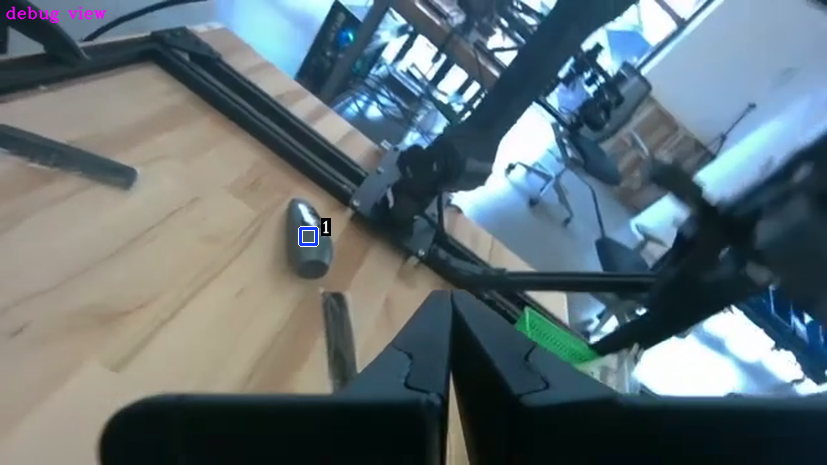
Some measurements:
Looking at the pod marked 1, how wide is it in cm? around 4.8 cm
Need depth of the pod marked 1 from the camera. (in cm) around 43.7 cm
